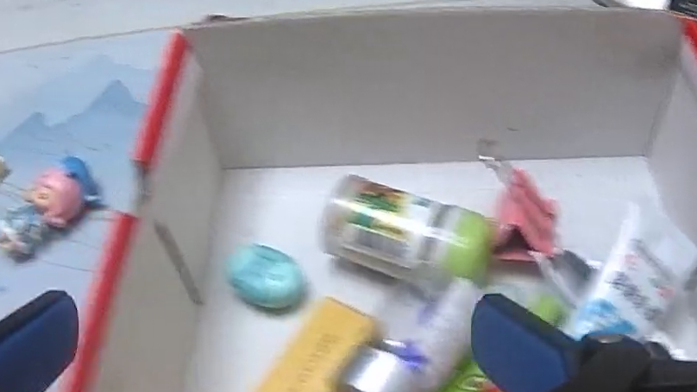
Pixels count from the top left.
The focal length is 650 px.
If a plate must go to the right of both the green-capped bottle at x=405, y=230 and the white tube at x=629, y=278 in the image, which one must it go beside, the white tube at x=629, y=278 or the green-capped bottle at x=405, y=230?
the white tube
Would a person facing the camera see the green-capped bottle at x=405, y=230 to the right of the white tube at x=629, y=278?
yes
